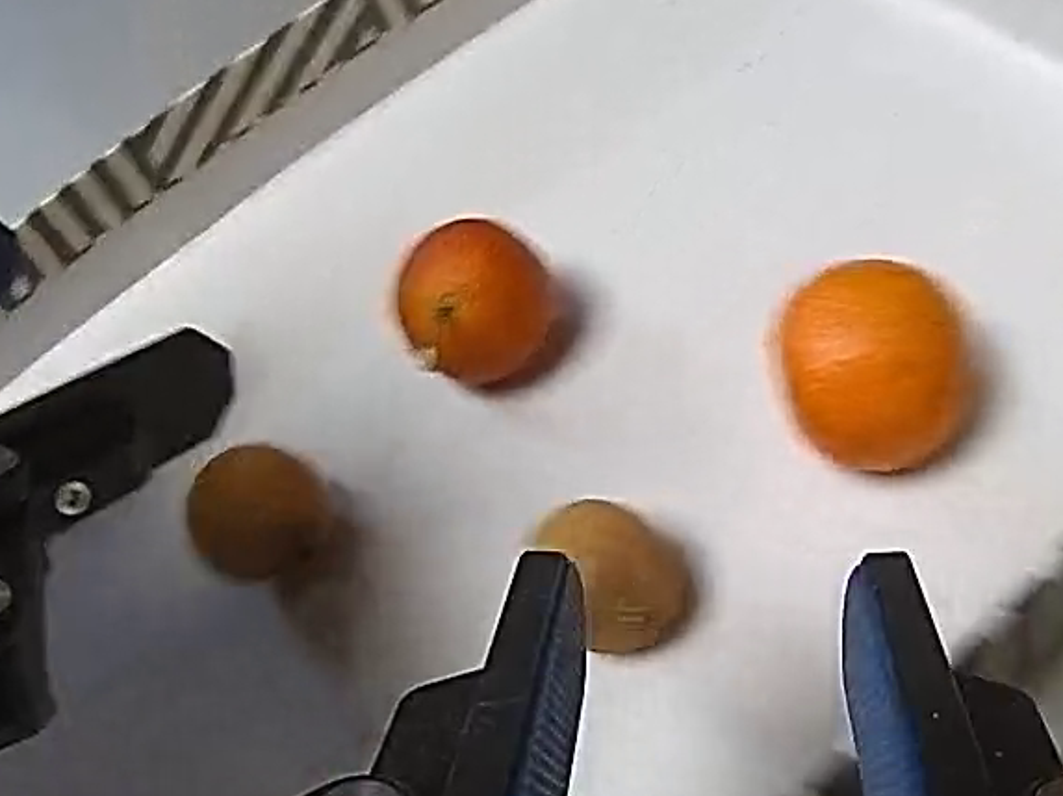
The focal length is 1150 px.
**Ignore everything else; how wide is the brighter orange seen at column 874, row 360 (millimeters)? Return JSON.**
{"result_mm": 30}

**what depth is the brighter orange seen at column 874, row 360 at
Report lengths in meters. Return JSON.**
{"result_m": 0.176}

